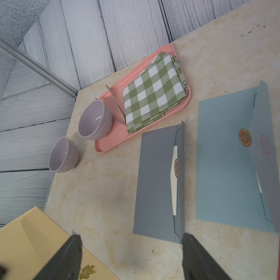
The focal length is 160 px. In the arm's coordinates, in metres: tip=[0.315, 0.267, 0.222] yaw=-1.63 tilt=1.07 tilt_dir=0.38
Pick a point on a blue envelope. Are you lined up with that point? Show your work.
Blue envelope: pixel (226, 157)
Going straight down, the gripper lands at: (215, 234)
Gap right in the picture ≈ 0.040 m
Gap up in the picture ≈ 0.111 m
Picture right, in the arm's axes = (cos(yaw), sin(yaw)) = (cos(-1.63), sin(-1.63)) = (-0.059, -0.998)
Picture up, in the arm's axes = (-sin(yaw), cos(yaw)) = (0.998, -0.059)
Move = gap right × picture right + gap up × picture up = 0.040 × (-0.059, -0.998) + 0.111 × (0.998, -0.059) = (0.108, -0.046) m
Target = tip + move = (0.315, 0.267) + (0.108, -0.046) = (0.423, 0.221) m
Length of the move = √(0.108² + (-0.046)²) = 0.117 m
Lined up (within 0.02 m)? 0.117 ≥ 0.02, so no
